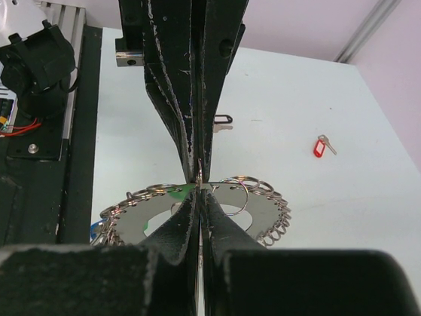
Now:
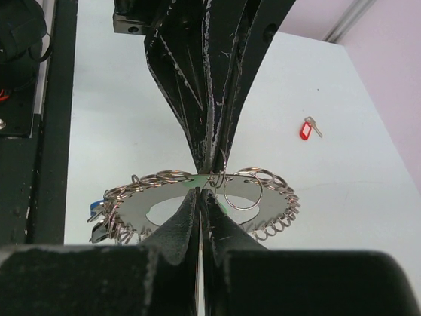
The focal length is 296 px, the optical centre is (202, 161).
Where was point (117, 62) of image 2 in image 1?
[137, 89]
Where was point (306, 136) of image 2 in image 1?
[319, 154]
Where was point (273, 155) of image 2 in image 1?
[287, 173]
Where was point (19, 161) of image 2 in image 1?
[49, 182]
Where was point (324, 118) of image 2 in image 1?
[337, 135]
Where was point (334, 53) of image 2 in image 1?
[344, 72]
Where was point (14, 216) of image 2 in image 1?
[45, 233]
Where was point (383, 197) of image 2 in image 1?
[402, 213]
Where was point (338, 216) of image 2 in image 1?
[355, 232]
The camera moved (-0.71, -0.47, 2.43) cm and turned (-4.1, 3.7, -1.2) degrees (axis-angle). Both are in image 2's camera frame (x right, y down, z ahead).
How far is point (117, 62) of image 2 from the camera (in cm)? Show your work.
In image 1: (137, 89)
Lens distortion: small
Corrected for the turn = (137, 89) rotated by (4.1, -3.7, 1.2) degrees = (117, 63)
Shift in y = 63 - 62 = 1 px, too small to triangulate
Depth ~ 52.4 cm
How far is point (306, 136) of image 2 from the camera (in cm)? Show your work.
In image 1: (319, 154)
Lens distortion: small
Corrected for the turn = (319, 154) rotated by (4.1, -3.7, 1.2) degrees = (298, 135)
Shift in x = 298 - 306 = -8 px, too small to triangulate
Depth ~ 58.8 cm
